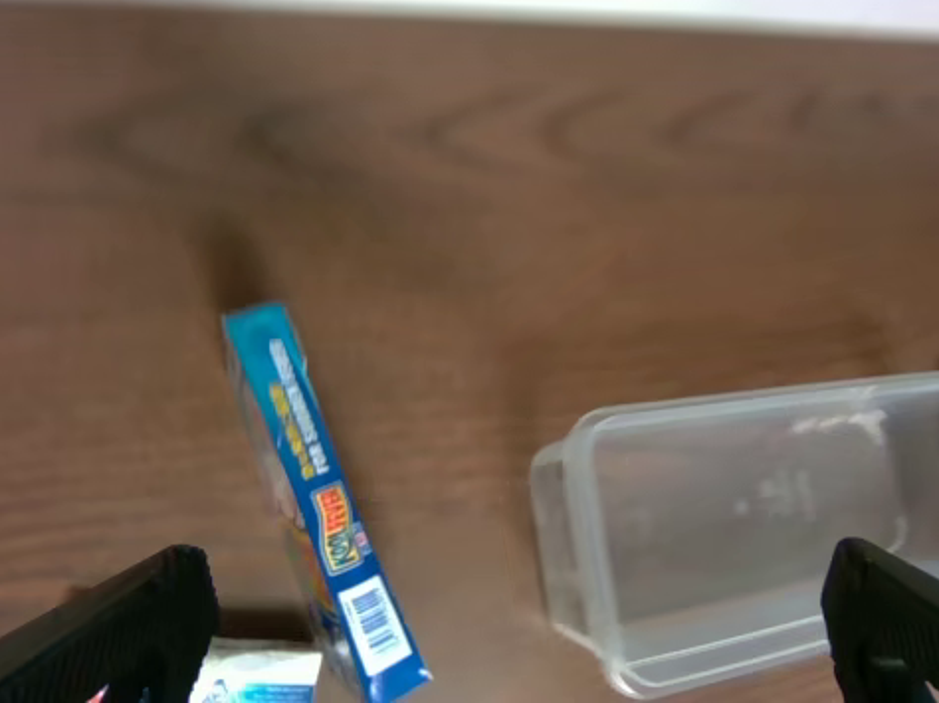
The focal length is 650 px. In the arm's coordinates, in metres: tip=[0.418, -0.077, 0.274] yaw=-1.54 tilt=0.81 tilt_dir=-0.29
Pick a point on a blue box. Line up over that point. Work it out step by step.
Blue box: at (312, 494)
Where the gripper would land: (358, 554)
Offset right in the image ≈ -0.020 m
Offset up in the image ≈ 0.023 m
Image right, in the arm's axes = (cos(yaw), sin(yaw)) = (cos(-1.54), sin(-1.54)) = (0.031, -1.000)
Image up, in the arm's axes = (-sin(yaw), cos(yaw)) = (1.000, 0.031)
Move = offset right · image right + offset up · image up = -0.020 · (0.031, -1.000) + 0.023 · (1.000, 0.031) = (0.022, 0.021) m
New position = tip + move = (0.418, -0.077) + (0.022, 0.021) = (0.440, -0.056) m
Length of the move = √(0.022² + 0.021²) = 0.030 m
Lined up before the move (within 0.02 m)? 0.030 ≥ 0.02, so no
